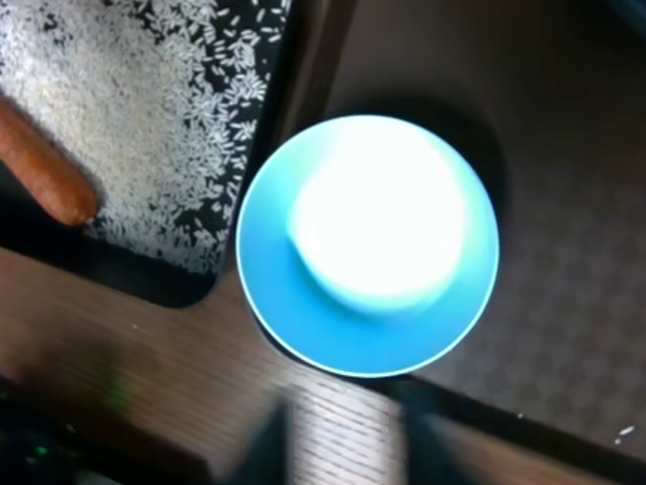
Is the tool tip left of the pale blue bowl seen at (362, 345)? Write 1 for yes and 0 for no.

1

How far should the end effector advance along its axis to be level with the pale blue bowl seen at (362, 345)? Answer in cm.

13 cm

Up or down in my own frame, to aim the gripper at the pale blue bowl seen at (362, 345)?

down

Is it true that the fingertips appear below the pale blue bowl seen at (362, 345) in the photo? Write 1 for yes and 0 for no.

1

